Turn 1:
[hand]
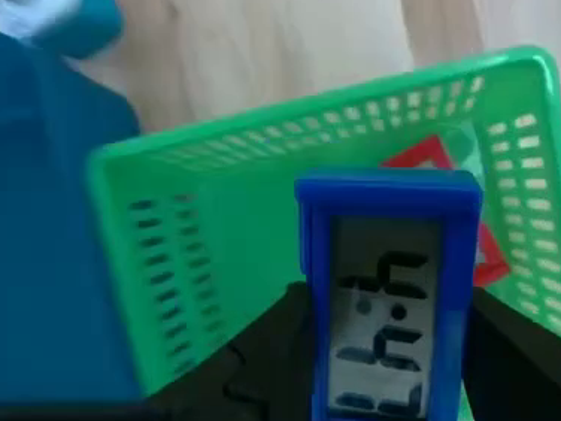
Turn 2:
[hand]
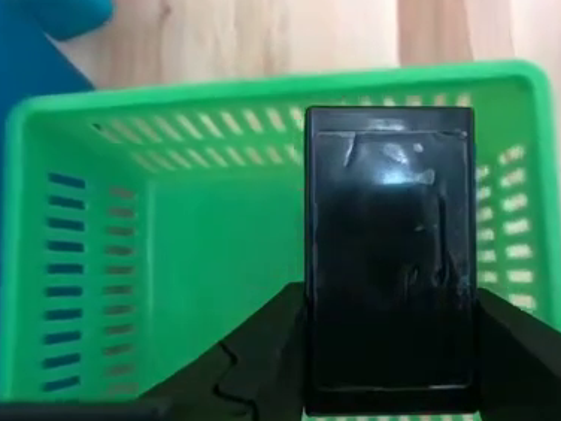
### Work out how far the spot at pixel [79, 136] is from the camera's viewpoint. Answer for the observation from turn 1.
I'd say 17.6 centimetres.

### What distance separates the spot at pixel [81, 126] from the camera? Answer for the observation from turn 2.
Maybe 15.8 centimetres.

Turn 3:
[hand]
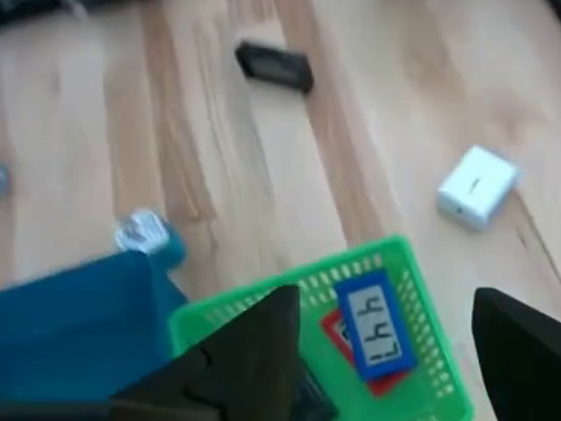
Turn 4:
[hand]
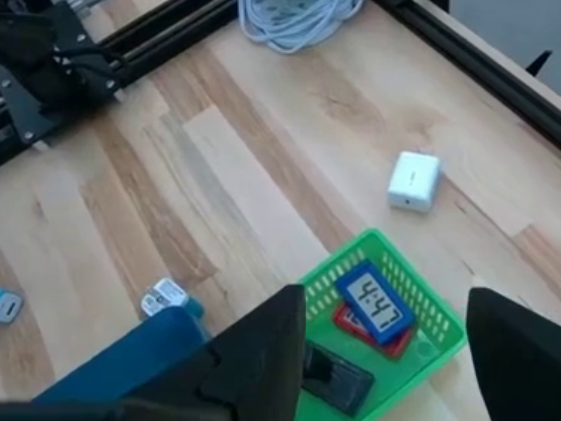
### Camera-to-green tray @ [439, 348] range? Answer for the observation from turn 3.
25.9 centimetres.

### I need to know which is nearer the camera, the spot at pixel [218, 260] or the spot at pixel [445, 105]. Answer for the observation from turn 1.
The spot at pixel [445, 105], it seems.

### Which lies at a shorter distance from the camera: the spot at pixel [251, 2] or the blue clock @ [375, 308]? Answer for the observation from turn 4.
The blue clock @ [375, 308] is closer to the camera.

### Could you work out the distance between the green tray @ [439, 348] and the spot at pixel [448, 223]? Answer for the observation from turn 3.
11.1 centimetres

